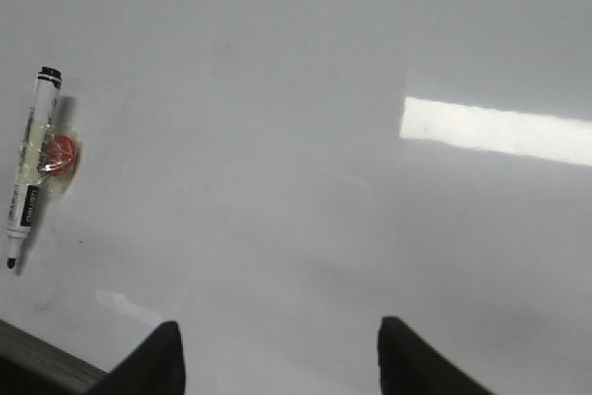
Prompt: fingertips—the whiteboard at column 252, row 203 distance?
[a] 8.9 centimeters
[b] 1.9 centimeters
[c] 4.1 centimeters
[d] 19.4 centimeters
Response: [d]

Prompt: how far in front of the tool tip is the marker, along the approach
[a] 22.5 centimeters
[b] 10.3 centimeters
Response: [a]

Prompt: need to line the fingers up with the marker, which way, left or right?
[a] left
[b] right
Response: [a]

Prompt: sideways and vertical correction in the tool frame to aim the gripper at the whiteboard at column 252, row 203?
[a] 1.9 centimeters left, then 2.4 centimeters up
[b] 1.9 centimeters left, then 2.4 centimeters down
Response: [b]

